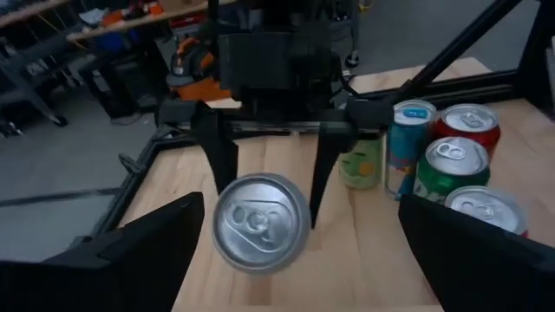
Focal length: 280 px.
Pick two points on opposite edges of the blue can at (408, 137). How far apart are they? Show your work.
True size ≈ 13.6 cm
Edge pixels: (394, 198), (418, 99)
Apparent size = √((418 - 394)² + (198 - 99)²) = 102 px
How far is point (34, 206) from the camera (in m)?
1.99
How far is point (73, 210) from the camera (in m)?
1.87
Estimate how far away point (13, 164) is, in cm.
255.1
